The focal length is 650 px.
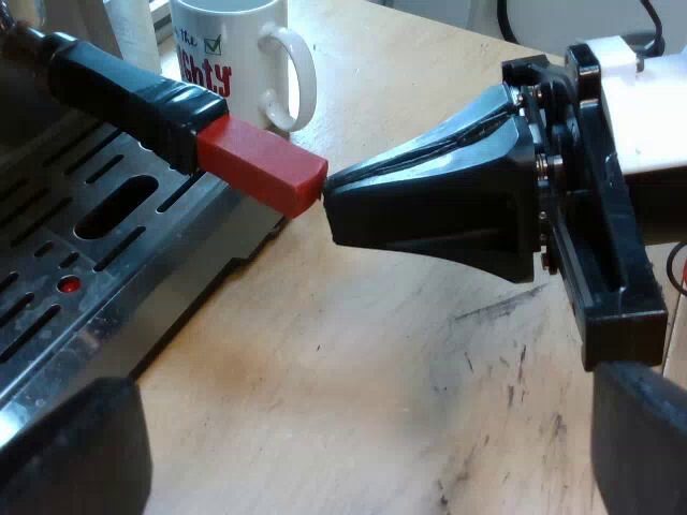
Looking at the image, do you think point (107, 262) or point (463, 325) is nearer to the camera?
point (107, 262)

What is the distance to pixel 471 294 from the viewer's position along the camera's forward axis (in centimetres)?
40.0

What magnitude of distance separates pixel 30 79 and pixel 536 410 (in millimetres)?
332

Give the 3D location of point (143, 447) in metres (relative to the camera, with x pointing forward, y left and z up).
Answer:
(0.119, 0.038, -0.032)

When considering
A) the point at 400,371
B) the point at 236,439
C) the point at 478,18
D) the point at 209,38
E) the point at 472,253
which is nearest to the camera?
the point at 472,253

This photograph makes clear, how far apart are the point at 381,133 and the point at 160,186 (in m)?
0.20

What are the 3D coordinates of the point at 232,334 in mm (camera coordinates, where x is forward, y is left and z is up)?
(369, 68, -34)

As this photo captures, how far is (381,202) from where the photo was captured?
0.23 metres

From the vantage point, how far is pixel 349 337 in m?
0.37

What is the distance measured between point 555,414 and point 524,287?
0.09m

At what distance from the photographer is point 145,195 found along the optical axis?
0.37 m

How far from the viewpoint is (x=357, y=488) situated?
1.024ft

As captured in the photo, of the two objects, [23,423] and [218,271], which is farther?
[218,271]

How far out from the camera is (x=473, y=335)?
37.9 centimetres

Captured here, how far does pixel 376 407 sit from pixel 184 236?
0.14 m

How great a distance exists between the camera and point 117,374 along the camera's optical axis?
31.2 centimetres

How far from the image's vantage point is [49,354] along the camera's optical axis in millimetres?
287

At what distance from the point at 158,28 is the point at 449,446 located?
444 mm

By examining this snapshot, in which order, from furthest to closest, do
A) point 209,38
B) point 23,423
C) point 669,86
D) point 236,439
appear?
point 209,38 > point 236,439 > point 23,423 > point 669,86

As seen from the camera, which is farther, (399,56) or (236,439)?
(399,56)

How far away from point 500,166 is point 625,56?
48 millimetres

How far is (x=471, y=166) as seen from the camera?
0.21 m

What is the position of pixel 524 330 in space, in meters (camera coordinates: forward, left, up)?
(0.383, -0.101, -0.034)
